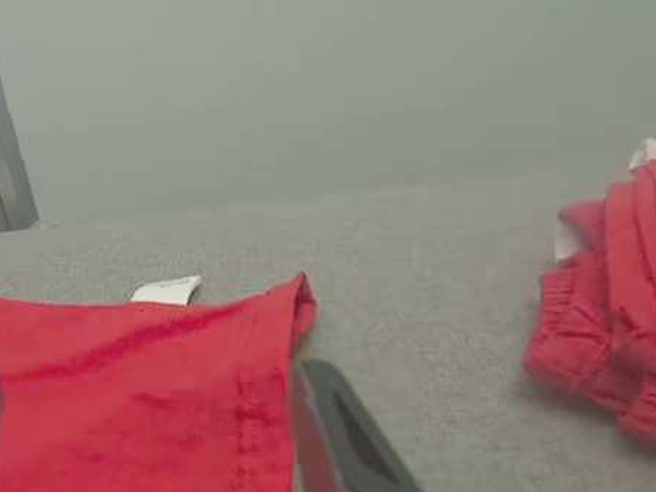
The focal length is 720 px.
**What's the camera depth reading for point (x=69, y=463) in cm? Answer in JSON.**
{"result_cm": 21.2}

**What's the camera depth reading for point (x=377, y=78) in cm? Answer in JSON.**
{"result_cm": 69.9}

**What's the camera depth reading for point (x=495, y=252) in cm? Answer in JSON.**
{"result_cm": 34.4}

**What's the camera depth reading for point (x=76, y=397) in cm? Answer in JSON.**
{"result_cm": 24.1}

